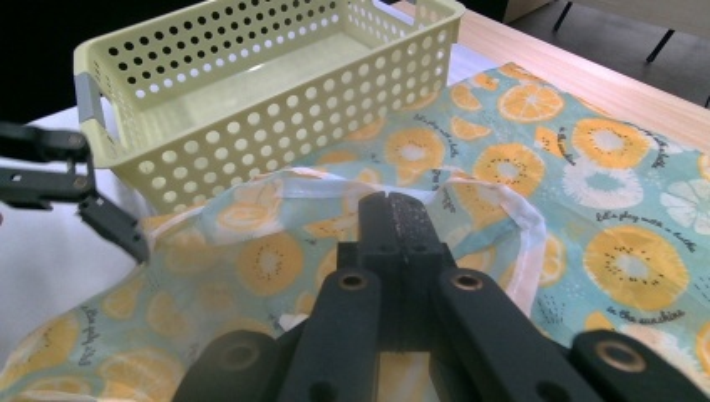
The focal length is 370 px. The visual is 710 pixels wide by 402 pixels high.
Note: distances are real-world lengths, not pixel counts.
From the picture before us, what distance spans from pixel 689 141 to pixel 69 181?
0.428 m

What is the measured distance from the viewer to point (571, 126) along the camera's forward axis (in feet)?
0.882

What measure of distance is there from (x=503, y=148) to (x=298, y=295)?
18.4 cm

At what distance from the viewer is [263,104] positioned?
24.1cm

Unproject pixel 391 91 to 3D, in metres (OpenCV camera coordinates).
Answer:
(0.030, -0.089, 0.297)

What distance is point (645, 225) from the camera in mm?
219

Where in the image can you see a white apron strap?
[533,233]

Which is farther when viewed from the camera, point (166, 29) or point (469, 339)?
point (166, 29)

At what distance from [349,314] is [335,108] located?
234 mm

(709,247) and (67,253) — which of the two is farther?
(67,253)

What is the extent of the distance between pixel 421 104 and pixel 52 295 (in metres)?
0.321

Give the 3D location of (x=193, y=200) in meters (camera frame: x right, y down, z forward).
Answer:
(-0.117, 0.000, 0.265)

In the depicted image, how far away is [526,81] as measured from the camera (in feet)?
1.016

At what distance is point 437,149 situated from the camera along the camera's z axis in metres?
0.291

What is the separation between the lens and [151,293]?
0.751 ft

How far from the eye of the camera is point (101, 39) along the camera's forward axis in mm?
336

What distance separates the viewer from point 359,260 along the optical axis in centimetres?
8.4
